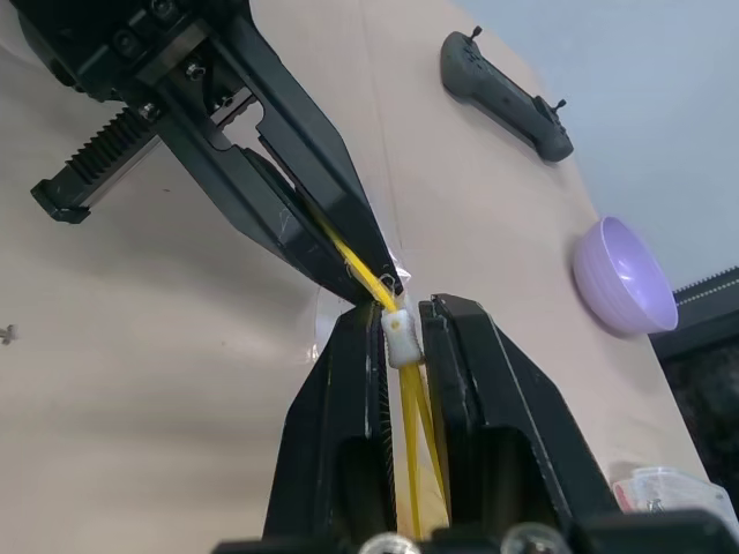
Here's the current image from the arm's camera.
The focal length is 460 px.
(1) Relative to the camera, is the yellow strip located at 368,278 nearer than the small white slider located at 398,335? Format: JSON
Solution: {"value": false}
